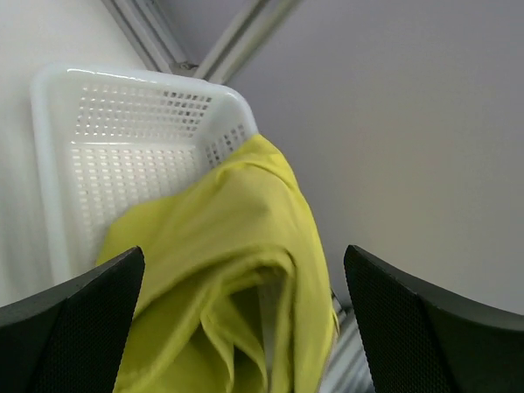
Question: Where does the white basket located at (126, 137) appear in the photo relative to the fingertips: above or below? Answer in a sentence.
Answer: The white basket located at (126, 137) appears above the fingertips in the photo.

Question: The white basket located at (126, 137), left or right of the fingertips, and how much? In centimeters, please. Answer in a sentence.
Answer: To line the gripper up with the white basket located at (126, 137), it needs to move 16.1 cm left.

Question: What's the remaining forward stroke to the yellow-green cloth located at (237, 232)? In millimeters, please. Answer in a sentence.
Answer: The remaining forward travel before the fingers are even with the yellow-green cloth located at (237, 232) is 90 mm.

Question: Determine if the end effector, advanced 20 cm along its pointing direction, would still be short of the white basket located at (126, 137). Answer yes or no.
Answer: Yes.

